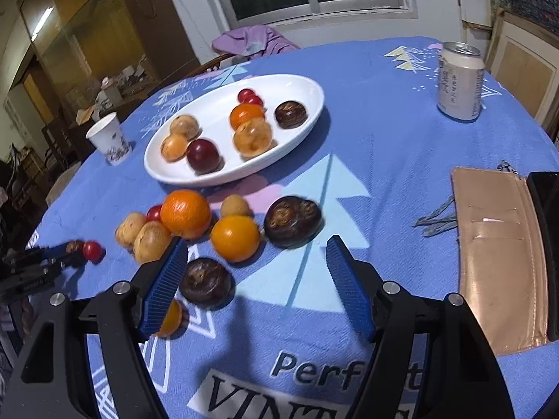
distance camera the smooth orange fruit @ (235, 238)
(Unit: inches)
6.8
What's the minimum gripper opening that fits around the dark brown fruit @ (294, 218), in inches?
1.7
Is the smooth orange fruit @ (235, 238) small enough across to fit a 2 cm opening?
Nope.
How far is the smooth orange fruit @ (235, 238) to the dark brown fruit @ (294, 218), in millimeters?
47
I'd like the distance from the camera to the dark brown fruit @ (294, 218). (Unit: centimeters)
18.0
